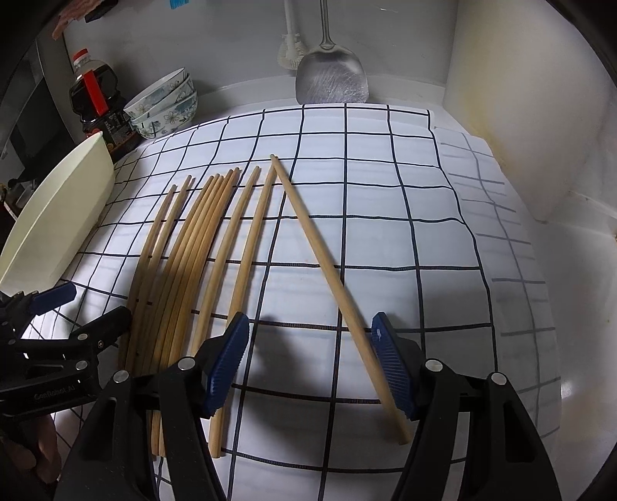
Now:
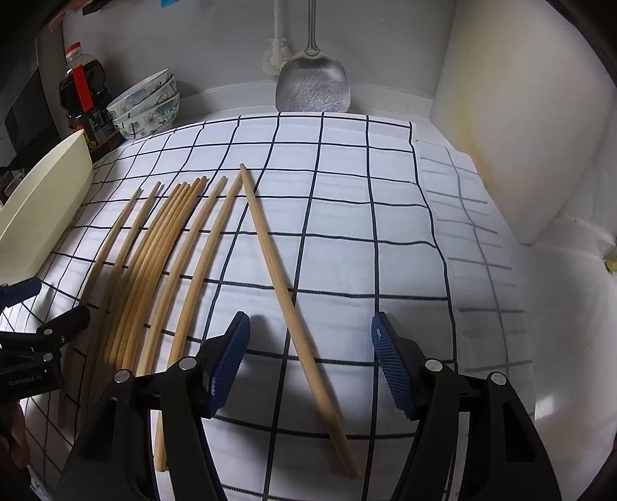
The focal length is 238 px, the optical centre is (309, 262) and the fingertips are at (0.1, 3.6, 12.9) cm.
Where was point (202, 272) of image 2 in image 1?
[249, 256]
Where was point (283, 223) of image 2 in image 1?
[322, 207]
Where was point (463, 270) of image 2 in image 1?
[489, 245]
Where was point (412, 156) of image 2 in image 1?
[432, 142]
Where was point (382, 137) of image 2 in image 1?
[403, 124]
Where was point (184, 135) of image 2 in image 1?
[209, 130]
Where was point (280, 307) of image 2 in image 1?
[328, 283]
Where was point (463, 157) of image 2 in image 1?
[478, 142]
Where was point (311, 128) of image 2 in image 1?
[335, 119]
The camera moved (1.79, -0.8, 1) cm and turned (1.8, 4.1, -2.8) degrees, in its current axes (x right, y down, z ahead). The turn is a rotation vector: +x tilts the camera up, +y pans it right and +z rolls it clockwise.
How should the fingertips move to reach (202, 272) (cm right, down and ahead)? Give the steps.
Same point in image 1: (249, 256)
Lens distortion: too large to triangulate
Depth by eye ≈ 14.0 cm
Right of the camera ≈ -6.8 cm
Down from the camera ≈ 0.6 cm
From the fingertips = (right, down, depth) - fingertips = (-6.8, 0.6, 14.0) - (0.1, 3.6, 12.9) = (-6.9, -3.0, 1.1) cm
Would closing now pinch that exact spot? no
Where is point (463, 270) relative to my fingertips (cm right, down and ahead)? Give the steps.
Same point in image 1: (489, 245)
Lens distortion: too large to triangulate
Depth by eye ≈ 14.1 cm
Right of the camera ≈ 10.8 cm
Down from the camera ≈ 0.6 cm
From the fingertips = (right, down, depth) - fingertips = (10.8, 0.6, 14.1) - (0.1, 3.6, 12.9) = (10.7, -3.0, 1.2) cm
Would closing now pinch that exact spot? no
